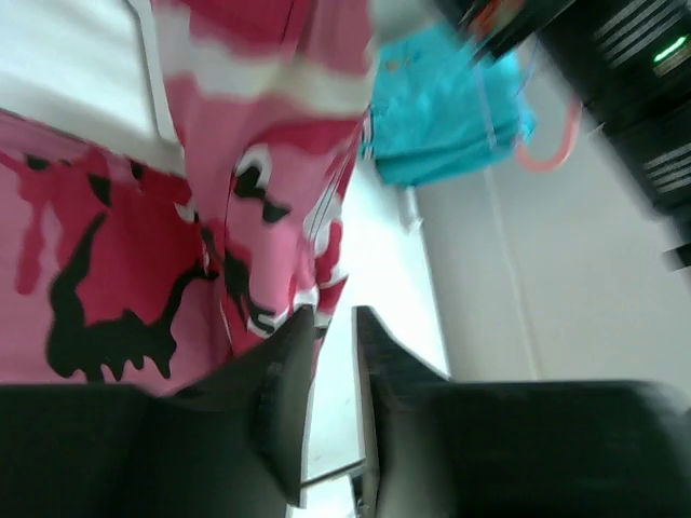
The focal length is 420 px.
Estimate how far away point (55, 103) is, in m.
0.35
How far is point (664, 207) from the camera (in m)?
0.18
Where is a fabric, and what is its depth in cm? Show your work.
Location: (425, 135)
Edge pixels: (421, 33), (457, 174)
Size in the image = √((457 − 421)² + (174 − 33)²) = 146 px
Physical size ≈ 25.7 cm
Distance from the camera = focal length × physical size / size in the image = 420 × 25.7 / 146 = 73.9 cm
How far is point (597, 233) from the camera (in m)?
0.73
